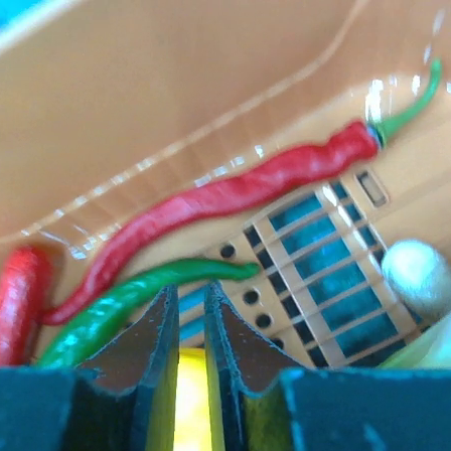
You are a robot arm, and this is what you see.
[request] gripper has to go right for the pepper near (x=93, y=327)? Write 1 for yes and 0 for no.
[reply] 0
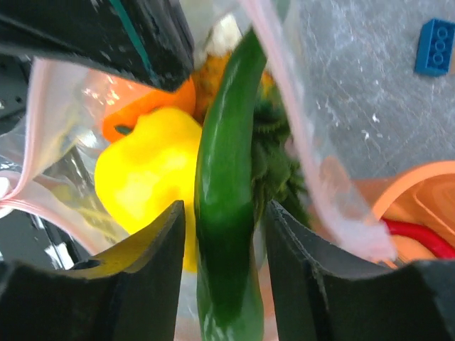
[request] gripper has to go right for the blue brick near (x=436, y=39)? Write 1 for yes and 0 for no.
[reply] 1
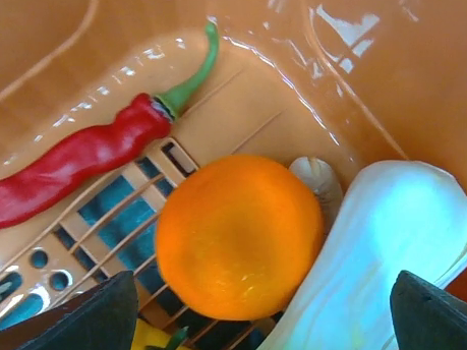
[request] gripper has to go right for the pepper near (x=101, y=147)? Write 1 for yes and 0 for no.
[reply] 0
